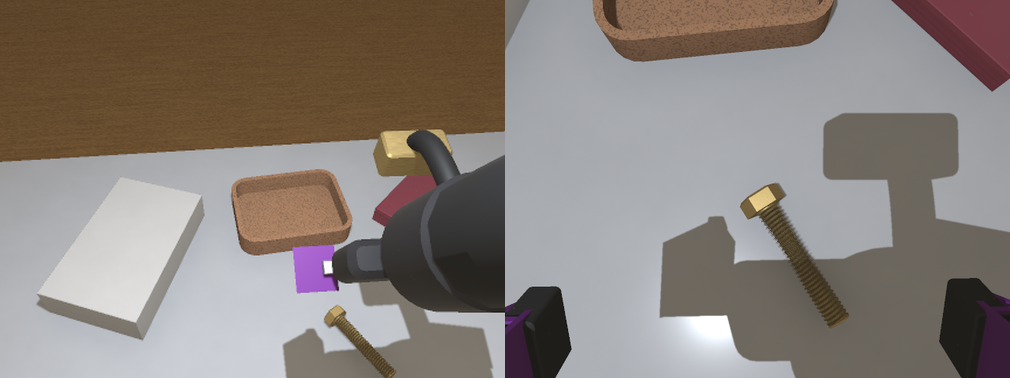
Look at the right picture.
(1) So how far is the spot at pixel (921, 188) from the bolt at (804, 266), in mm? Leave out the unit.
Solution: 101
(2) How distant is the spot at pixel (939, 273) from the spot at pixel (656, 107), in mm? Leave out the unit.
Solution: 226
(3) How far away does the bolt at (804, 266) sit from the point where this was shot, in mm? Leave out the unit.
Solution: 281
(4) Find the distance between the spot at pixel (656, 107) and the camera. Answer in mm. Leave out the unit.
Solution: 319
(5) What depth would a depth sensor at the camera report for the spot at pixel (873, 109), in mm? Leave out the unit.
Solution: 317
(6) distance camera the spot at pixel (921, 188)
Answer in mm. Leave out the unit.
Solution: 307
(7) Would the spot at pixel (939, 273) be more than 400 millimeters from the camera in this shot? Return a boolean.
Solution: False
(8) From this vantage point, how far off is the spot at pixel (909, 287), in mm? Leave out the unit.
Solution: 296
